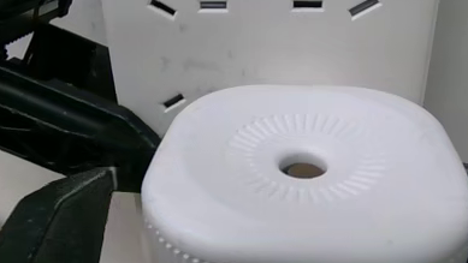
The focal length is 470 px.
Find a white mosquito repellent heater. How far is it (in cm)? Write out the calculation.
Pixel: (307, 228)
Opposite edges: (148, 247), (467, 255)
Apparent span = √((467 − 148)² + (255 − 247)²) = 319 px
True span ≈ 5.2 cm
Depth = focal length × true span ÷ apparent span = 470 × 5.2 ÷ 319 = 7.7 cm
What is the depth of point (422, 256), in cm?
6.9
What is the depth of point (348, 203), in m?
0.076
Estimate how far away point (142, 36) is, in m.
0.117
